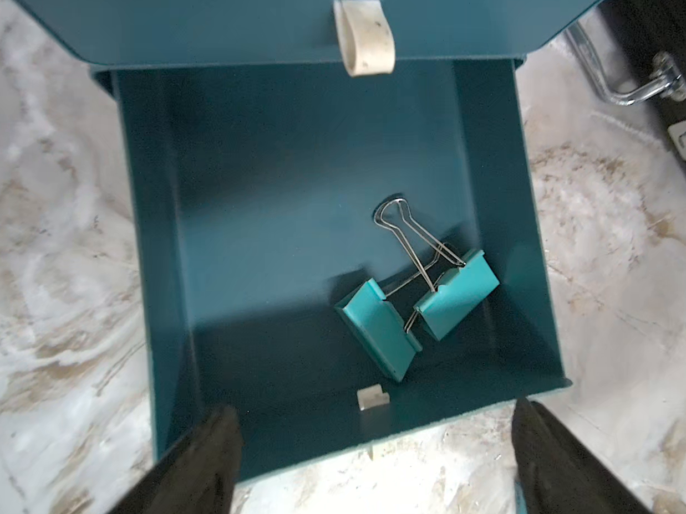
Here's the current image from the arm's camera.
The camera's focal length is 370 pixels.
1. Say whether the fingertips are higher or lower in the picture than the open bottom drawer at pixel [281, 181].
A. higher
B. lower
B
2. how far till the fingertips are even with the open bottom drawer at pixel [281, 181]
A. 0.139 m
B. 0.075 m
A
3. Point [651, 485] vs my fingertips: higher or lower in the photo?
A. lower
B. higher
A
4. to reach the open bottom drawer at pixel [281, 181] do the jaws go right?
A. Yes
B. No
B
